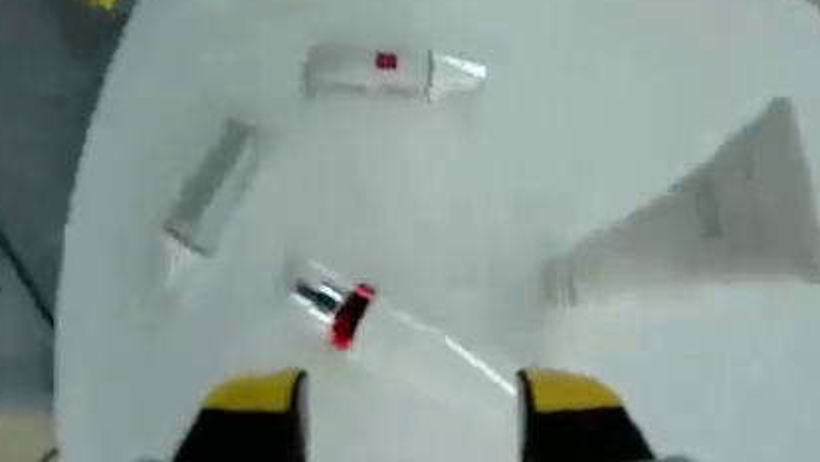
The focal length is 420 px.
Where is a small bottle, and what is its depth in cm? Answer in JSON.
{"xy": [428, 74], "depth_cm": 26.6}
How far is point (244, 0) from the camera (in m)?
0.313
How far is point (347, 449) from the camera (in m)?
0.205
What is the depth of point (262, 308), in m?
0.230
